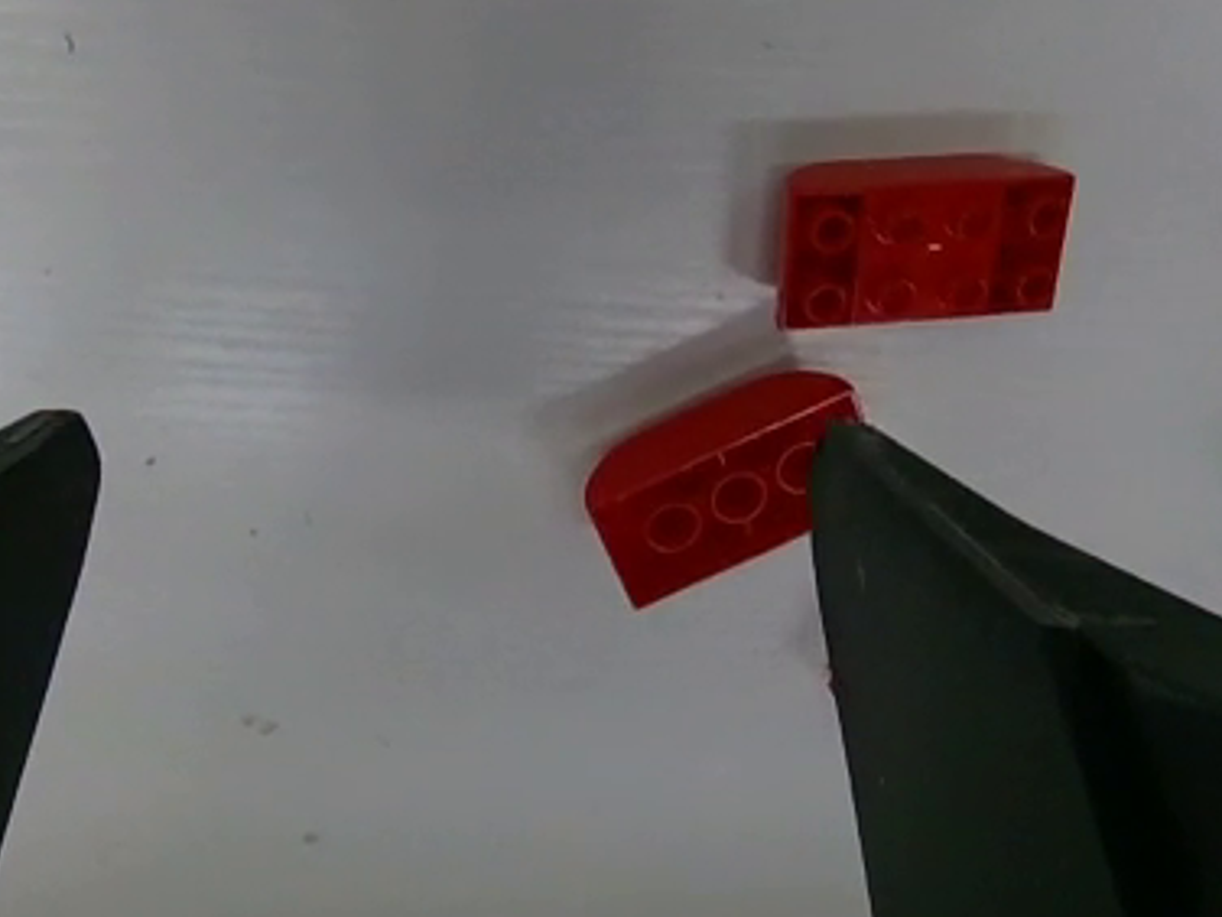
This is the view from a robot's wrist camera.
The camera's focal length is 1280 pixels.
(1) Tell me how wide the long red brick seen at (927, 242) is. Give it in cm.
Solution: 3.5 cm
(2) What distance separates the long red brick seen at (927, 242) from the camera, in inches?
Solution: 10.6 in
